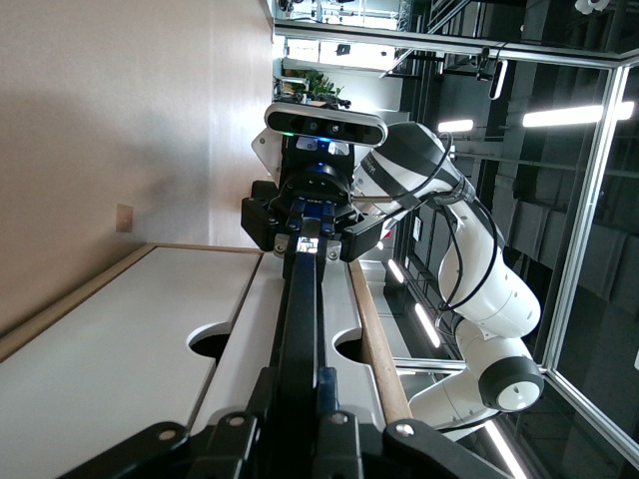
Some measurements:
Operator: For pixel (245, 436) and pixel (38, 224), which is farther from the camera?
Robot: pixel (38, 224)
Operator: What's the distance to pixel (347, 200) from the camera position? (Unit: meters)
Robot: about 0.339 m
Operator: Do you see a handle anywhere? (yes/no)
Robot: yes
